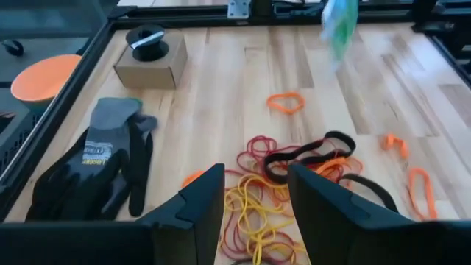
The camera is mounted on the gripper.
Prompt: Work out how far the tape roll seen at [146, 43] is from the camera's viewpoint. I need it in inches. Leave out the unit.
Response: 15.7

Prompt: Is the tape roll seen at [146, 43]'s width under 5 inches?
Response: yes

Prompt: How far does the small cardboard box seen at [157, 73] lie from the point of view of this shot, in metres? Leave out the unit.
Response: 0.424

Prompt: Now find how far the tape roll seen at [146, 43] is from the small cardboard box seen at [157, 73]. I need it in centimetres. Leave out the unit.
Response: 5.2

